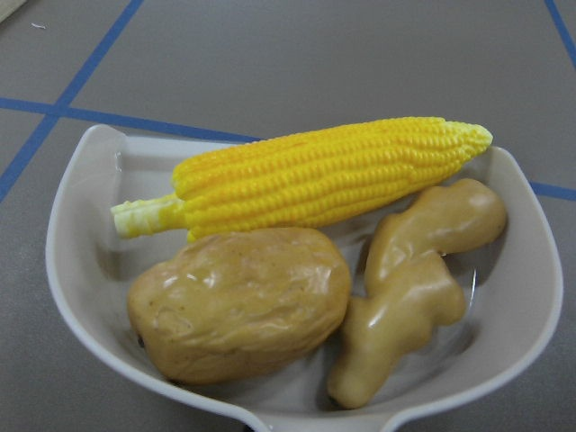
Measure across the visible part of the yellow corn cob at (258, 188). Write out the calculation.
True size: about 19.1 cm
Edge pixels: (114, 214), (484, 149)
Apparent size = sqrt((484 - 114)^2 + (214 - 149)^2) = 376 px
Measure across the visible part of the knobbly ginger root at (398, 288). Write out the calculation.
True size: about 4.6 cm
Edge pixels: (364, 273), (461, 317)
Apparent size = sqrt((461 - 364)^2 + (317 - 273)^2) = 107 px
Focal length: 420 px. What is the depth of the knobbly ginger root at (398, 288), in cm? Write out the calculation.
Distance = focal length * true size / apparent size = 420 * 4.6 / 107 = 18.1 cm
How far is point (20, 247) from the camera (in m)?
0.220
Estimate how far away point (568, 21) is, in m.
0.407
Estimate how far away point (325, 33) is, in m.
0.359
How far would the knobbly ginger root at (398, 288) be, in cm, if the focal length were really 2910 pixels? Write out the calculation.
Distance = focal length * true size / apparent size = 2910 * 4.6 / 107 = 125.1 cm
